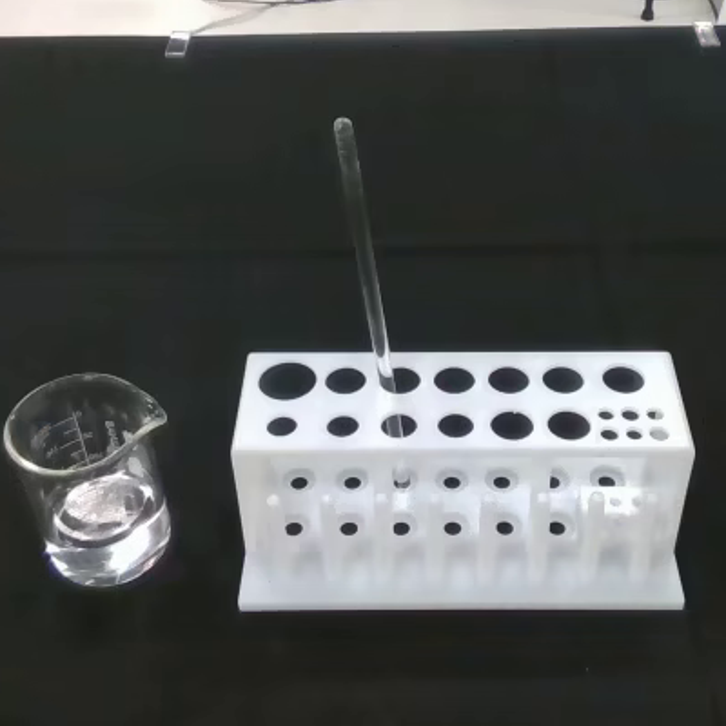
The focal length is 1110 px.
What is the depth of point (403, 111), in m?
0.950
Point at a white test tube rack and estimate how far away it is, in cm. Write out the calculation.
Location: (460, 492)
Opposite edges: (236, 480), (686, 480)
Span in pixels = 686 - 236 = 450 px
True span ≈ 22.4 cm
Depth = focal length · true span / span in pixels = 1110 · 22.4 / 450 = 55.3 cm
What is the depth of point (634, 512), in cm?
56.1
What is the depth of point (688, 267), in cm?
78.6
